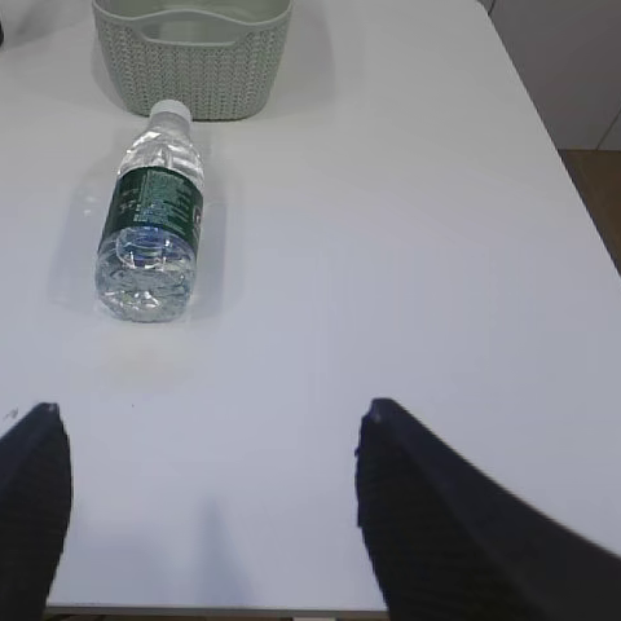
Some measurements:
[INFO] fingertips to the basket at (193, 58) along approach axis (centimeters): 39.5
